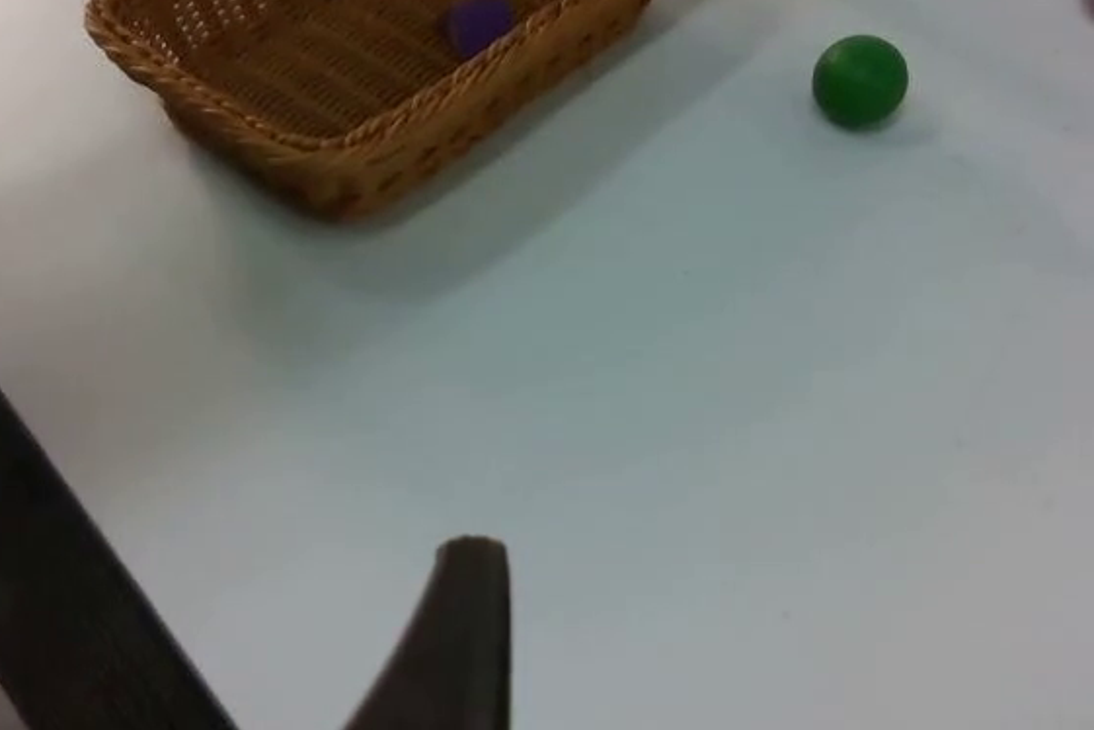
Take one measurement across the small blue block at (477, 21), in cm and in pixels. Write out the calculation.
Physical size: about 3.7 cm
Edge pixels: (448, 39), (509, 4)
Size in the image = sqrt((509 - 448)^2 + (39 - 4)^2) = 70 px
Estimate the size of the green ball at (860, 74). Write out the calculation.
Physical size: about 4.5 cm
Edge pixels: (860, 36), (860, 129)
Size in the image = 129 - 36 = 93 px
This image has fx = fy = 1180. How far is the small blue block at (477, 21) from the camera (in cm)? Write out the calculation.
Distance = focal length * physical size / size in the image = 1180 * 3.7 / 70 = 62.4 cm
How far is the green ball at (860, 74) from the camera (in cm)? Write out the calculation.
Distance = focal length * physical size / size in the image = 1180 * 4.5 / 93 = 57.1 cm
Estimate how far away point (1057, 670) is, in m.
0.404
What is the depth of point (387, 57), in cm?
64.5
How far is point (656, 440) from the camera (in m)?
0.473
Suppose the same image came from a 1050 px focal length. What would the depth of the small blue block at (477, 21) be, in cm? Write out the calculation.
Distance = focal length * physical size / size in the image = 1050 * 3.7 / 70 = 55.5 cm
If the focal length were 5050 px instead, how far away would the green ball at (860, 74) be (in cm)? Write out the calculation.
Distance = focal length * physical size / size in the image = 5050 * 4.5 / 93 = 244.4 cm
